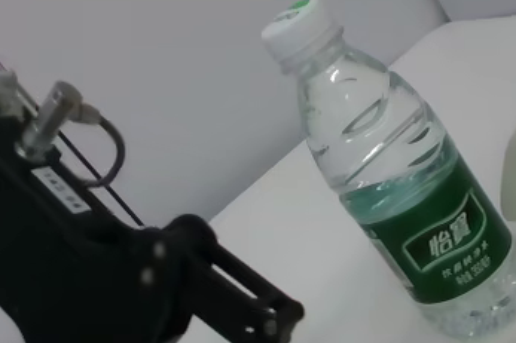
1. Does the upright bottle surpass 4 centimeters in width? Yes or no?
yes
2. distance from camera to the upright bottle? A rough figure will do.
around 40 centimeters
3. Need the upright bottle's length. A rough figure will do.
around 18 centimeters
